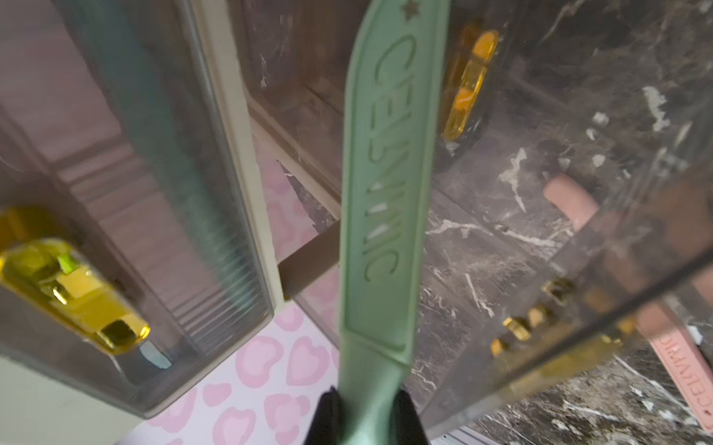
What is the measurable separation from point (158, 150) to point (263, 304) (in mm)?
97

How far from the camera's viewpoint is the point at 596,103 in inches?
6.56

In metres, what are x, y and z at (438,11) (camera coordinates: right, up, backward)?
(0.015, 0.036, -0.062)

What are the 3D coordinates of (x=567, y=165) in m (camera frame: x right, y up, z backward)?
(0.120, 0.030, -0.192)

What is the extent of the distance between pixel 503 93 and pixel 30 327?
22.4 cm

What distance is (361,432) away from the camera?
3.31 inches

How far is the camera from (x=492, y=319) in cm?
31.5

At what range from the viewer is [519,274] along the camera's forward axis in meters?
0.261

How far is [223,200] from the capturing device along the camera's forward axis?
0.111 metres

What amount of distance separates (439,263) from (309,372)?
1.108ft

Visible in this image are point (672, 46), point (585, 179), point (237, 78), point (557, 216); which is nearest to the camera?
point (237, 78)

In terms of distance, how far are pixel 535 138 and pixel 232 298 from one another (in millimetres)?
182

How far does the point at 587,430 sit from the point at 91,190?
37.5 cm

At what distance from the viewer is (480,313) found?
324mm

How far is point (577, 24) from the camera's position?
0.512ft

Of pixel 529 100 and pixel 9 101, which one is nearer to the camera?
pixel 9 101

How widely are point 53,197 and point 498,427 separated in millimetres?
468

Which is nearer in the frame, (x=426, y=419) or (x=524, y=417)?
(x=426, y=419)

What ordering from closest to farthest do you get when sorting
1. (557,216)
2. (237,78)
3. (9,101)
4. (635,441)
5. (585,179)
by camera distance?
(9,101) → (237,78) → (585,179) → (557,216) → (635,441)

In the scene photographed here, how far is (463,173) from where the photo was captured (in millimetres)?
255

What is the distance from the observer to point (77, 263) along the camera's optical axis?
73 mm

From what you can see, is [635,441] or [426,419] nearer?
[426,419]

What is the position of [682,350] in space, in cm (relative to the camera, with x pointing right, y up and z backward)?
(18.2, -6.6, -18.9)
